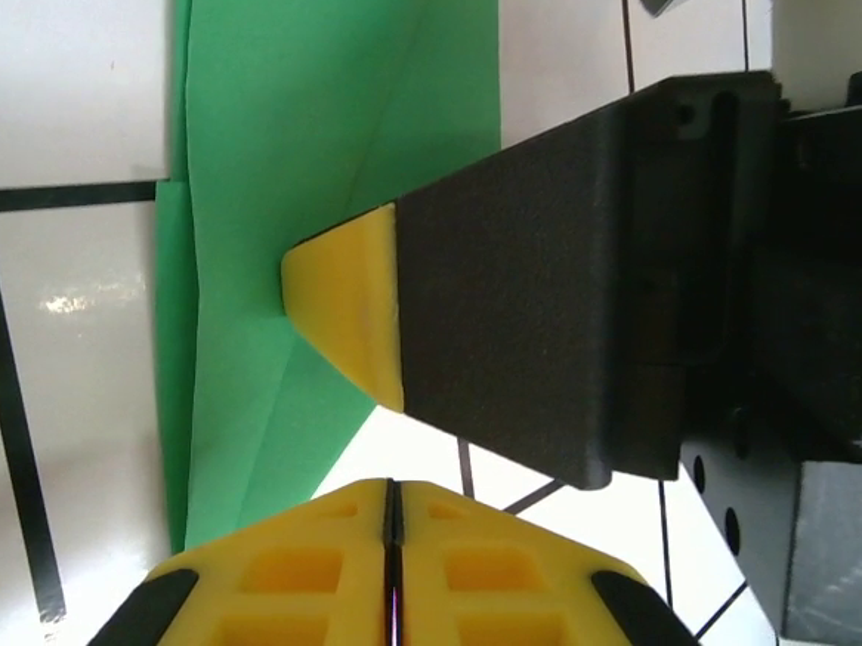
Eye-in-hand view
Prompt: How far is the green paper at (340, 85) from where the fingertips are (metres)? Answer in JSON.
Response: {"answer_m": 0.093}

